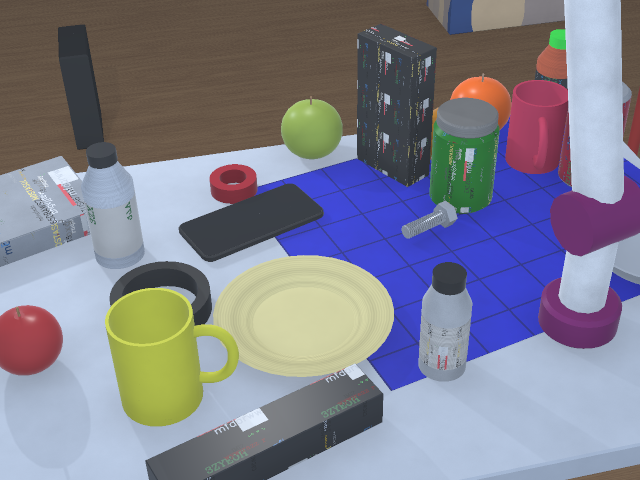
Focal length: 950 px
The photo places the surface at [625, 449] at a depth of 822 millimetres.
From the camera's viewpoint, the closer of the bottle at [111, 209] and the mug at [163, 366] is the mug.
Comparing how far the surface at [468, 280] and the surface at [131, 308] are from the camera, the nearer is the surface at [131, 308].
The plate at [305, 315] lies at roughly 955 millimetres from the camera.
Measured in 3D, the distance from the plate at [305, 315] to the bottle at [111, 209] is 228 millimetres.
